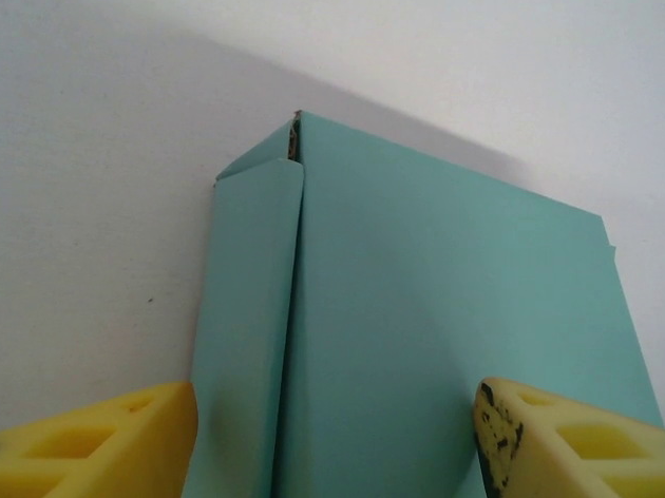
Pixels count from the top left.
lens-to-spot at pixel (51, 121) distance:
0.09 metres.
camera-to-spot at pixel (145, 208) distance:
0.10 metres.
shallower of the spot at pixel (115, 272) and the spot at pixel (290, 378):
The spot at pixel (290, 378).
